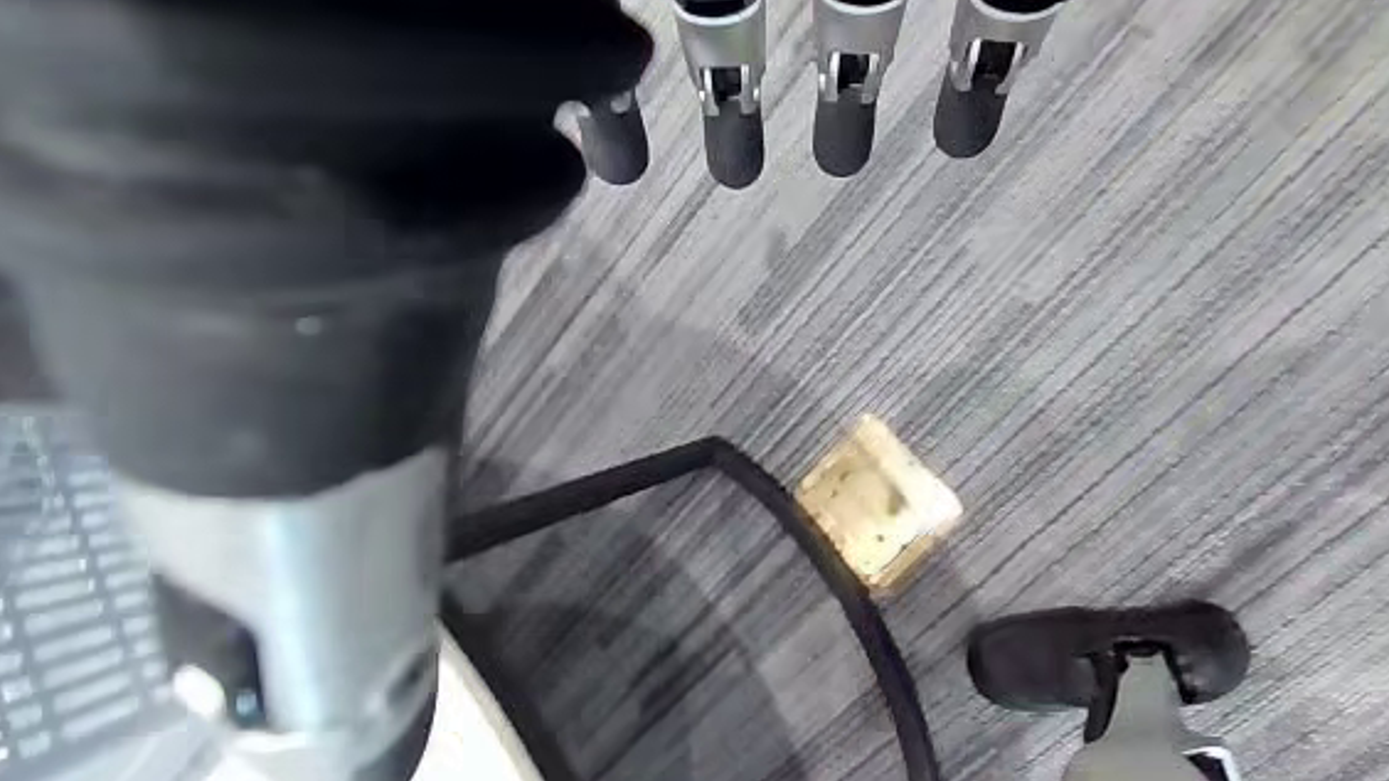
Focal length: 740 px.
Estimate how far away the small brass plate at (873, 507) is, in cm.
59.8
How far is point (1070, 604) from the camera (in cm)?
52.1
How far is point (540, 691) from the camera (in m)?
0.71
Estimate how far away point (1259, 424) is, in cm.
48.0
